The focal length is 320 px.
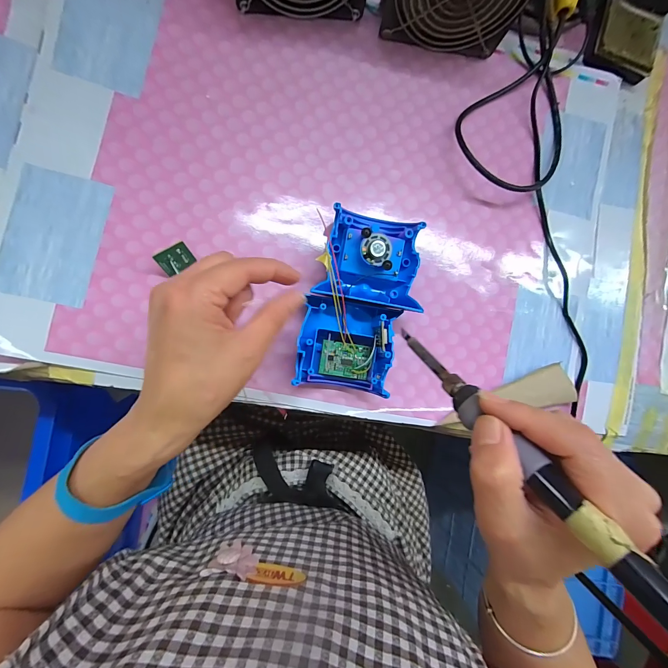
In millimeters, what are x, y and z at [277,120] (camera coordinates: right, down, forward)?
(-53, -202, 307)

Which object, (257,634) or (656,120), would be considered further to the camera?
(656,120)

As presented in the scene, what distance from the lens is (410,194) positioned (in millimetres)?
320

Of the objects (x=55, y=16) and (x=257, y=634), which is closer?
(x=257, y=634)

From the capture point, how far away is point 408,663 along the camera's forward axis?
0.576 ft

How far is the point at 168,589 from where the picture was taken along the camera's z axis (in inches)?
7.74

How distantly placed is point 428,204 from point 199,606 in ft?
1.17

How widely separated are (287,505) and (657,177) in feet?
1.78

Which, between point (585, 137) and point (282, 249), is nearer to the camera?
point (282, 249)

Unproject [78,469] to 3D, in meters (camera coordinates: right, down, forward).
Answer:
(-0.155, 0.082, 0.197)

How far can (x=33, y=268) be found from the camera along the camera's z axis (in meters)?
0.27

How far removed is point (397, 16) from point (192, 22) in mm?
191

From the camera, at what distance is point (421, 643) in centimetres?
19.1

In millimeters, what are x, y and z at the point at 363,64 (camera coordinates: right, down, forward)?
(29, -265, 320)

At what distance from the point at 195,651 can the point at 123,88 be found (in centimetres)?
41.2

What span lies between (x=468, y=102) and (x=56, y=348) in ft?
1.46

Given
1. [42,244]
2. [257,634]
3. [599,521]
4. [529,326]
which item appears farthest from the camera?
[529,326]

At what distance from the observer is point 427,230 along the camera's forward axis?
31.9cm

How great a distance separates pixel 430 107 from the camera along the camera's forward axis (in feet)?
1.07

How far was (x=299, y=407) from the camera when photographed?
11.68 inches

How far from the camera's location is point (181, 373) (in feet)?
0.58

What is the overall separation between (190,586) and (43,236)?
290 mm

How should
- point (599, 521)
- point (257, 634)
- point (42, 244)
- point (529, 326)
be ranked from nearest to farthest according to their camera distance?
point (599, 521) → point (257, 634) → point (42, 244) → point (529, 326)
